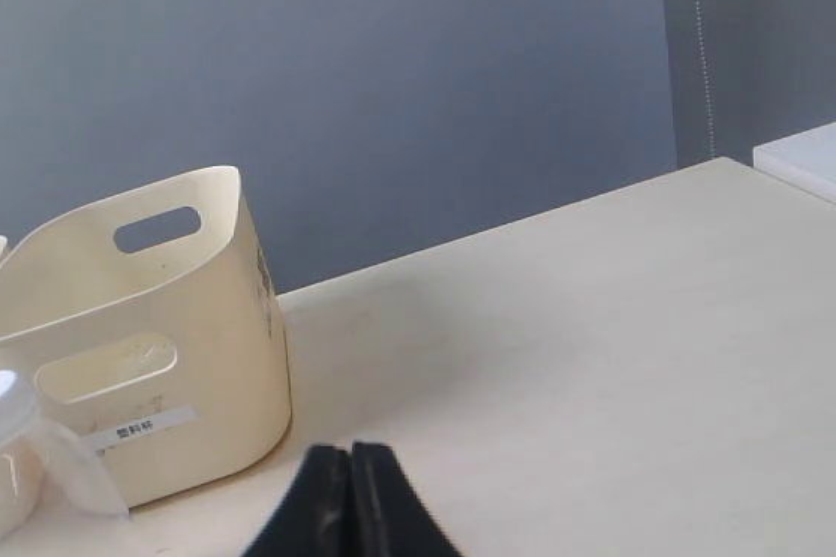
measured fingertip distance to the bottle near (44, 517) (metres)	0.258
